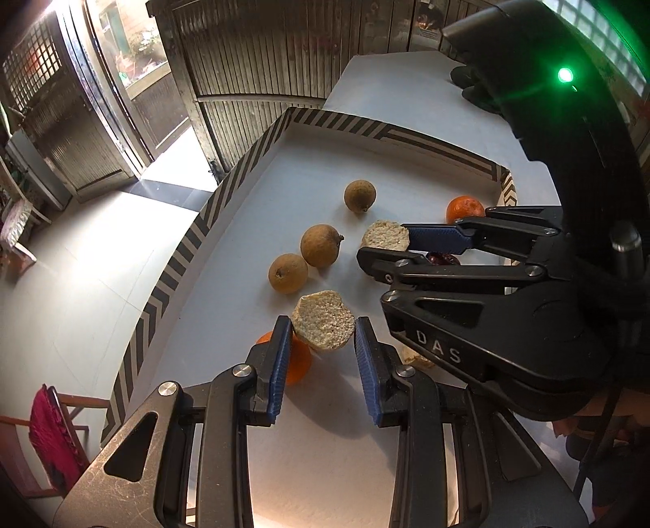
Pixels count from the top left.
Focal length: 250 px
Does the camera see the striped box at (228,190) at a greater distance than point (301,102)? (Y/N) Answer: N
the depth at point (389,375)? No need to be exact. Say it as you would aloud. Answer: eight centimetres
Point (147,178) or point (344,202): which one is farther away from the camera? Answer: point (147,178)
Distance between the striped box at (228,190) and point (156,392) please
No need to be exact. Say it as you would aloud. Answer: fifteen centimetres
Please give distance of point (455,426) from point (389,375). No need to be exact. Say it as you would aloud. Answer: three centimetres
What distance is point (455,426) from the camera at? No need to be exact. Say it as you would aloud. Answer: six centimetres
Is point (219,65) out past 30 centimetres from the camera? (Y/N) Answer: Y
